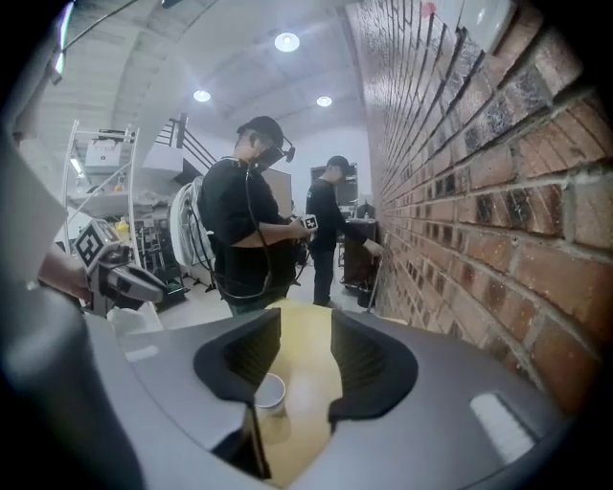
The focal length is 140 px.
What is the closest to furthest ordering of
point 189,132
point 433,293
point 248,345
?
point 248,345
point 433,293
point 189,132

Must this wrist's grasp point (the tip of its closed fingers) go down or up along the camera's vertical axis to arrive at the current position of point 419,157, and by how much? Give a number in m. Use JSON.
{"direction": "up", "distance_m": 0.348}

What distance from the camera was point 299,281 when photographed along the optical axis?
251.4cm

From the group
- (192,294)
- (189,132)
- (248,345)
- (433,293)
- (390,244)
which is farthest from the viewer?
(189,132)

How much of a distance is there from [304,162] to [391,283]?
5.46 meters

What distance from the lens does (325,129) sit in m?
4.72

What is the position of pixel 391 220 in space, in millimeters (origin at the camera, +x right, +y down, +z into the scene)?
(693, -141, 1072)

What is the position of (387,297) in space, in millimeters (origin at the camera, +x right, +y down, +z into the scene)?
(627, 457, 982)

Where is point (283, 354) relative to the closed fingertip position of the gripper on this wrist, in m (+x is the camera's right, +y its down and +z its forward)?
(-0.066, 0.316, 0.274)

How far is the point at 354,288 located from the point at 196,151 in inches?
206.31

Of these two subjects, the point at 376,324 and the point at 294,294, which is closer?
the point at 376,324

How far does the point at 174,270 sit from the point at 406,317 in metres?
2.57

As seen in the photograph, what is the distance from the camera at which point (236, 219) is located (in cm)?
47.3

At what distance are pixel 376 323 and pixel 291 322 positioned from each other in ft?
1.84

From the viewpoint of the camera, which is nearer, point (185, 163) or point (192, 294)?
point (192, 294)

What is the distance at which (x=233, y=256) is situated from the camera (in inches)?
22.50

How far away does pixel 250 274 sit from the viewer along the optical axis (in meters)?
0.60

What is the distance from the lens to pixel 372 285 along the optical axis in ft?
5.96

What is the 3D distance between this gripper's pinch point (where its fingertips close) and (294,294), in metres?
2.15

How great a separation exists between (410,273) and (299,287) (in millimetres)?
1976

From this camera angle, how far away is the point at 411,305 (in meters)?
0.46

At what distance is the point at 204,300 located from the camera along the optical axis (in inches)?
70.03

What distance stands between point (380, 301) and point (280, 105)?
642.8cm

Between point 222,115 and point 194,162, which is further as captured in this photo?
point 222,115

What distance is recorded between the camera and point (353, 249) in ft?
6.35

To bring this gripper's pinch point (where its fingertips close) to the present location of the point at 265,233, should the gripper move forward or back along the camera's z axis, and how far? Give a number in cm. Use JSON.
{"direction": "forward", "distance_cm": 43.1}

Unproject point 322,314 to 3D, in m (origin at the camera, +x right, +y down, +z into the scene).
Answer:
(0.070, 0.333, 0.582)
